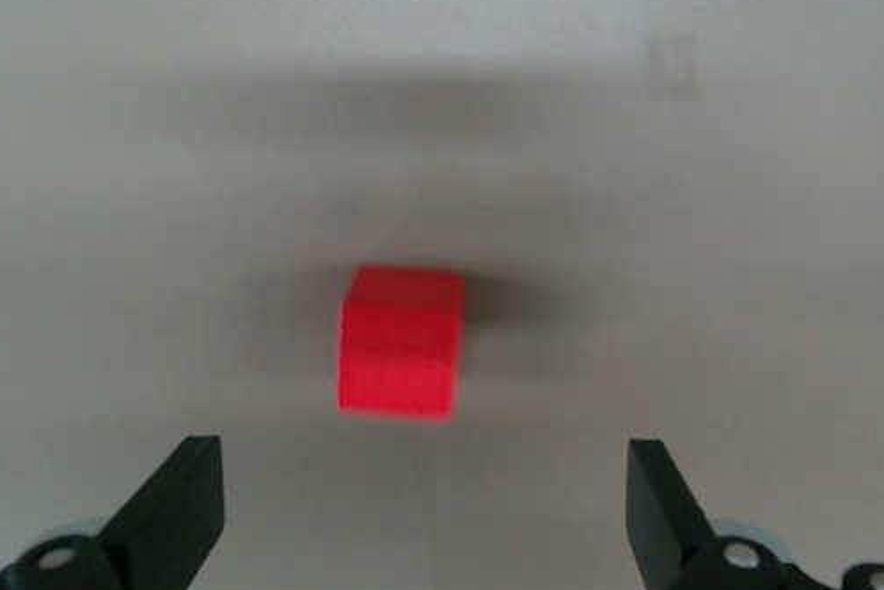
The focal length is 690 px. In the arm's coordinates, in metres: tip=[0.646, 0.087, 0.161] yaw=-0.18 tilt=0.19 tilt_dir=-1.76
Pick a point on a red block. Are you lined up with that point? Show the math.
Red block: at (400, 315)
Where the gripper would land: (448, 231)
Error right in the image ≈ -0.019 m
Error up in the image ≈ -0.020 m
Image right, in the arm's axes = (cos(yaw), sin(yaw)) = (cos(-0.18), sin(-0.18)) = (0.984, -0.179)
Image up, in the arm's axes = (-sin(yaw), cos(yaw)) = (0.179, 0.984)
Move = error right · image right + error up · image up = -0.019 · (0.984, -0.179) + (-0.020) · (0.179, 0.984) = (-0.022, -0.016) m
Goal = tip + move = (0.646, 0.087) + (-0.022, -0.016) = (0.624, 0.071) m
Length of the move = √((-0.022)² + (-0.016)²) = 0.027 m
Lined up (within 0.02 m)? 0.027 ≥ 0.02, so no
